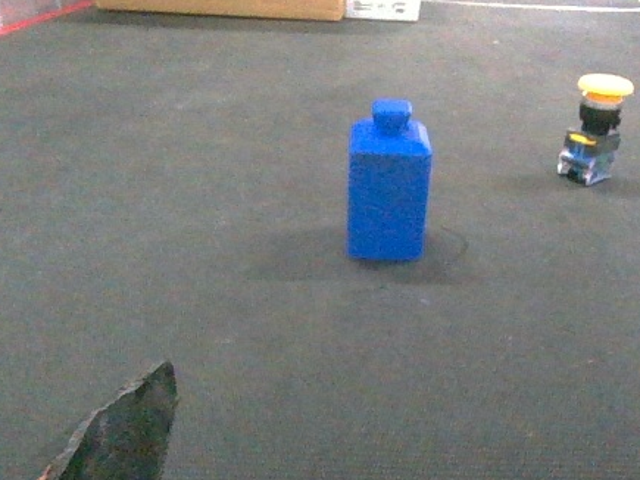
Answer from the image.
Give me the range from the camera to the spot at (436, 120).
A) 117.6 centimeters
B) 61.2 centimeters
B) 61.2 centimeters
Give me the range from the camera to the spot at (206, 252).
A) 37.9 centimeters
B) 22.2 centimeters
A) 37.9 centimeters
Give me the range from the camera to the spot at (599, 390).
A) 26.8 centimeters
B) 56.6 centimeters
A) 26.8 centimeters
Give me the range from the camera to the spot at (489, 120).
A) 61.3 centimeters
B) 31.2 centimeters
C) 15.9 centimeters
A) 61.3 centimeters
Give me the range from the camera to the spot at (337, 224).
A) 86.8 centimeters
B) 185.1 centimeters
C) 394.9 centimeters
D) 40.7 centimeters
D) 40.7 centimeters
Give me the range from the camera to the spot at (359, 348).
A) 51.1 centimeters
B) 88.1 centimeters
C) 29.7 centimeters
C) 29.7 centimeters
